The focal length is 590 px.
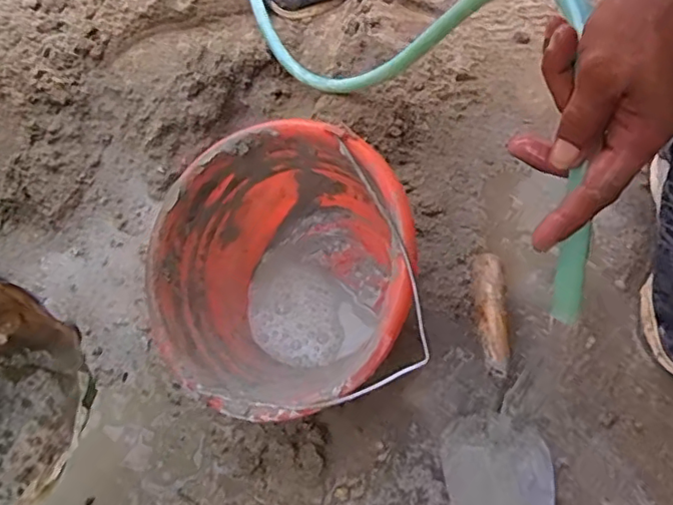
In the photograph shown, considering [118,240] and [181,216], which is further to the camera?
[118,240]

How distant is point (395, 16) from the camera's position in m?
0.81

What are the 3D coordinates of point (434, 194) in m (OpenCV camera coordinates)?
(0.111, -0.068, 0.677)

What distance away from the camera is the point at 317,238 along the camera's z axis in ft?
2.11

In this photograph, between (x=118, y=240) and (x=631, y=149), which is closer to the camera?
(x=631, y=149)

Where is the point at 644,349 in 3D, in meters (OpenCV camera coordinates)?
(0.295, 0.091, 0.581)

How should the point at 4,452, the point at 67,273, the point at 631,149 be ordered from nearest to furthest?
the point at 631,149 < the point at 4,452 < the point at 67,273

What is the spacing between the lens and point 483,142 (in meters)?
0.71

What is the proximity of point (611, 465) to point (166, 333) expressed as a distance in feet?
1.32

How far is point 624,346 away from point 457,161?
26.7 cm

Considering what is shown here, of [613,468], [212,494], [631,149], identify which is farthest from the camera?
[212,494]

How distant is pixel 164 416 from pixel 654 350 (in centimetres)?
50.7

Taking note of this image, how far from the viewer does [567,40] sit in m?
0.36

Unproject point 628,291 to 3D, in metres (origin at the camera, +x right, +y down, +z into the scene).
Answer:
(0.296, 0.037, 0.609)

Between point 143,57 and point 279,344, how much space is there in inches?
19.00

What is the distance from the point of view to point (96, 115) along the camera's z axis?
80.9cm

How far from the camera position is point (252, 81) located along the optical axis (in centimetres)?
79.9

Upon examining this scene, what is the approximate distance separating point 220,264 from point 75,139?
1.150 ft

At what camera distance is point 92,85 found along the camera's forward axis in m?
0.82

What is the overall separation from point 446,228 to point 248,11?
449 mm

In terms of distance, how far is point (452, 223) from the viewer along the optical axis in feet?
2.17

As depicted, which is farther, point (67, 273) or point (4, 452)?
point (67, 273)

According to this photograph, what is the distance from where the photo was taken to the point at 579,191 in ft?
1.15
